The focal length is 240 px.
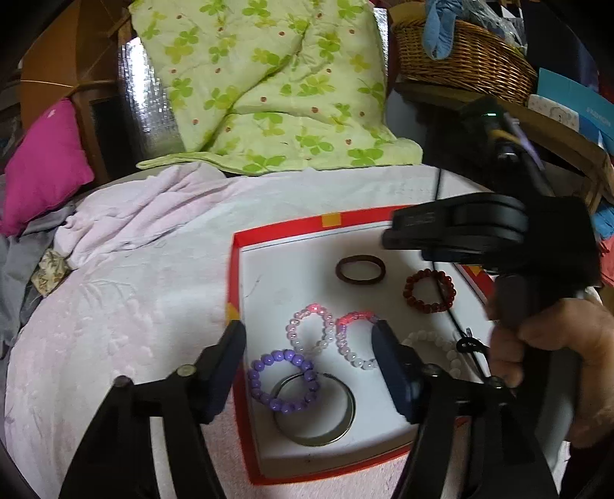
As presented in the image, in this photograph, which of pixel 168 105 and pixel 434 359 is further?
pixel 168 105

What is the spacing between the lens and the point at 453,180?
48.7 centimetres

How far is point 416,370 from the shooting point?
75mm

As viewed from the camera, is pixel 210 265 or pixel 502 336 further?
pixel 210 265

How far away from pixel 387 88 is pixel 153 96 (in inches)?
34.82

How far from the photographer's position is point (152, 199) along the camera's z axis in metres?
0.375

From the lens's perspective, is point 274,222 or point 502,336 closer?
point 502,336

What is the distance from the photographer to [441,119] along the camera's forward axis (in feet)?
2.510

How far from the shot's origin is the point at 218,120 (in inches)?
24.07

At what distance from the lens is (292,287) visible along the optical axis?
9.74 inches

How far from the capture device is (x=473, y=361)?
0.165 metres

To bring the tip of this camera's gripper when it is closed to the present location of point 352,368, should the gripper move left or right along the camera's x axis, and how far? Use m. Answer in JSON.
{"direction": "right", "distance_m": 0.037}

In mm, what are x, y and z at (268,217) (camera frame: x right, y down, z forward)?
(-63, -75, 375)

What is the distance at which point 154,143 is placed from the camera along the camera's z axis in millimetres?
682

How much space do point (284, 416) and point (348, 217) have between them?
9.74 inches

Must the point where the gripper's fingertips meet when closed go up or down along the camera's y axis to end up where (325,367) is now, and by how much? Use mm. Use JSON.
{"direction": "down", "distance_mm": 50}

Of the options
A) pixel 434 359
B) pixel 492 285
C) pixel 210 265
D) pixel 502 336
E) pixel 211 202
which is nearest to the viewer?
pixel 502 336

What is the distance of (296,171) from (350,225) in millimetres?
273

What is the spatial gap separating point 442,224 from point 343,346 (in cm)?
13.2

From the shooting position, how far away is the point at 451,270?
0.826ft

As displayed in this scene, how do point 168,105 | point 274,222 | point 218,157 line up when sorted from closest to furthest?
point 274,222, point 218,157, point 168,105

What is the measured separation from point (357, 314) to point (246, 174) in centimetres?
46.1

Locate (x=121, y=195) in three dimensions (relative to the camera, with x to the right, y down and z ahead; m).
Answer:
(-0.418, -0.154, 0.393)

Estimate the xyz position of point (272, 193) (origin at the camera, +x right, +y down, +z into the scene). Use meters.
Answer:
(-0.066, -0.136, 0.441)

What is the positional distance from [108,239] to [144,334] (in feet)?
0.989

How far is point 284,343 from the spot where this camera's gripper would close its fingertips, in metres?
0.081

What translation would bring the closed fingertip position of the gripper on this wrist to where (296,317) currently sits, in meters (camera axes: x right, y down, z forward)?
(-0.010, 0.015, 0.087)
